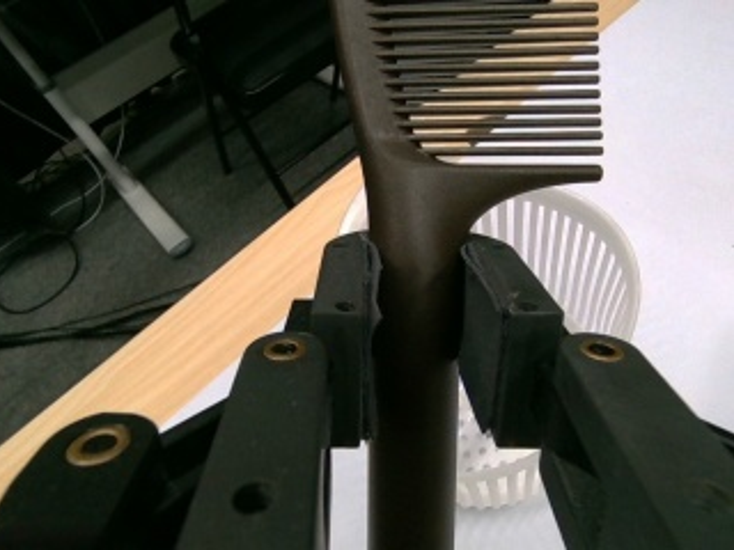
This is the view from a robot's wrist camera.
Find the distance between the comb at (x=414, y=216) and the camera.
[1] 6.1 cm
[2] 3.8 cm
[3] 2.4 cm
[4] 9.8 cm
[4] 9.8 cm
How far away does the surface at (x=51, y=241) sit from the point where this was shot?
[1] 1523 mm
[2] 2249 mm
[1] 1523 mm
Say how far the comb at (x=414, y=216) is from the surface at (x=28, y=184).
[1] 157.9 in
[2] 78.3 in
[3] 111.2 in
[2] 78.3 in
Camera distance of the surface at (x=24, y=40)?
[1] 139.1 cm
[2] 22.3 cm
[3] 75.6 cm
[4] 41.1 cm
[1] 139.1 cm
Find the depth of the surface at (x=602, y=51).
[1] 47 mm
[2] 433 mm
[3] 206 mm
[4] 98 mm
[2] 433 mm
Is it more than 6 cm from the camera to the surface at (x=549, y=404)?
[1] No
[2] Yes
[2] Yes
